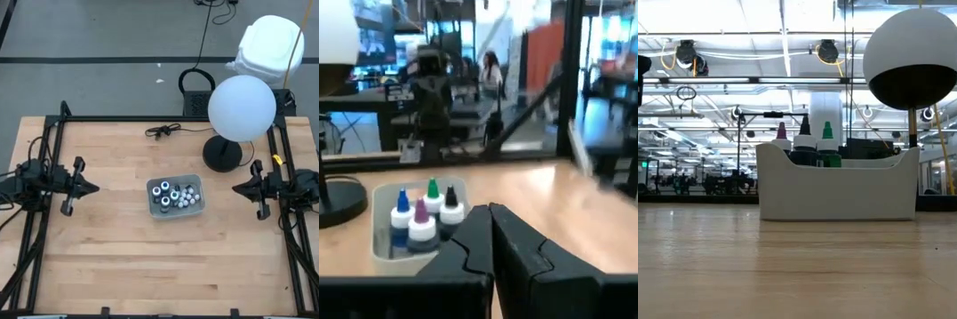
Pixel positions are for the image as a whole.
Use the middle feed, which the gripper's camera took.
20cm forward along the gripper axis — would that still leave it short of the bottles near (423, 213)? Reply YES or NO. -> NO
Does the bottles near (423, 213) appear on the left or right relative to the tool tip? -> left
